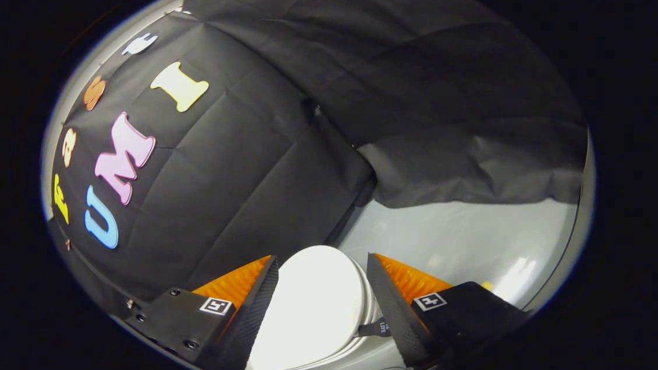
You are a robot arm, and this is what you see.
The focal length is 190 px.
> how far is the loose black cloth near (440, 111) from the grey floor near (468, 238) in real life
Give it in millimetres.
Roughly 402 mm
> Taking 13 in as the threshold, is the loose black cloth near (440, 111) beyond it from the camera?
Yes
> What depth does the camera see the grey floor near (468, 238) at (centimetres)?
Roughly 37.1 cm
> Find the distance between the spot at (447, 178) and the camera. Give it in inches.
Roughly 21.6 in
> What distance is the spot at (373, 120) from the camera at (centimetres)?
Roughly 61.9 cm
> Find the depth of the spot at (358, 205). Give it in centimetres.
Roughly 88.1 cm
